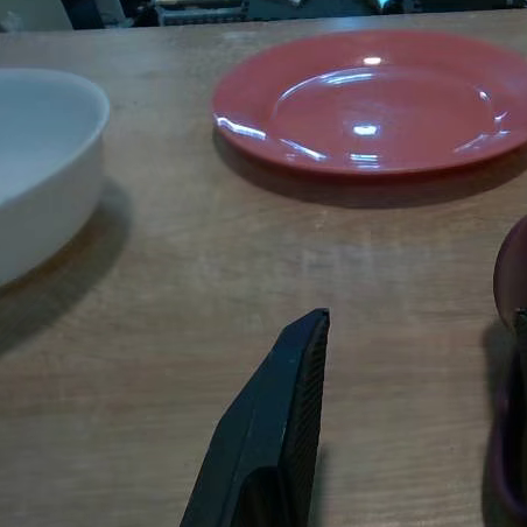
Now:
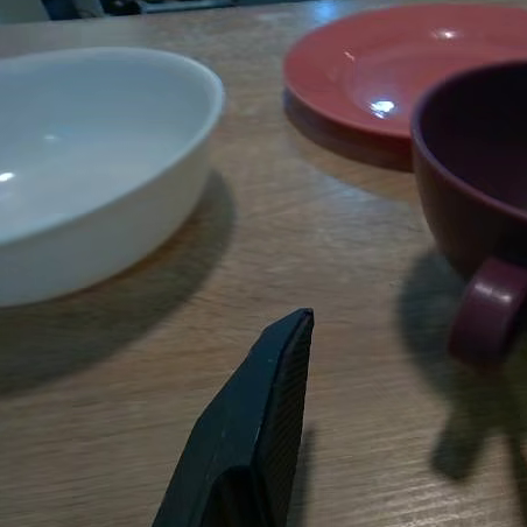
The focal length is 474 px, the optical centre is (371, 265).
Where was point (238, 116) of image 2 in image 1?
[167, 136]
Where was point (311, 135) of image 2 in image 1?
[229, 160]
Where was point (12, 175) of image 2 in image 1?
out of view
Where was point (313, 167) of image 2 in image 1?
[218, 192]
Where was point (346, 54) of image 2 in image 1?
[287, 77]
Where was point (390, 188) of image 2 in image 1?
[284, 218]
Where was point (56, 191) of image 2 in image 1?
out of view
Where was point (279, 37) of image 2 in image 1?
[235, 57]
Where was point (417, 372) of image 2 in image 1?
hidden
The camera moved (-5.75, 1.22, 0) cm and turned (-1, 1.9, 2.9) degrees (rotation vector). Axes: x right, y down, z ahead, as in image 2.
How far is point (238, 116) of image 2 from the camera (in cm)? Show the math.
Match in image 1: (167, 136)
Lens distortion: small
With the camera's turn undone = (167, 136) rotated by (1, -1.9, -2.9) degrees = (140, 136)
Disparity in x = 140 - 238 = -98 px
Pixels from centre = 140 - 371 = -231 px
Depth = (focal length * move right - pixels from centre * move ahead) / disparity = (474 * (-5.75) - (-231) * 0) / (-98) = (-2725.5 - 0) / (-98) = -2725.5 / (-98) = 27.8 cm
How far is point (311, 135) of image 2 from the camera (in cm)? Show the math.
Match in image 1: (229, 160)
Lens distortion: small
With the camera's turn undone = (229, 160) rotated by (1, -1.9, -2.9) degrees = (206, 158)
Disparity in x = 206 - 311 = -105 px
Pixels from centre = 206 - 371 = -165 px
Depth = (focal length * move right - pixels from centre * move ahead) / disparity = (474 * (-5.75) - (-165) * 0) / (-105) = (-2725.5 - 0) / (-105) = -2725.5 / (-105) = 26.0 cm
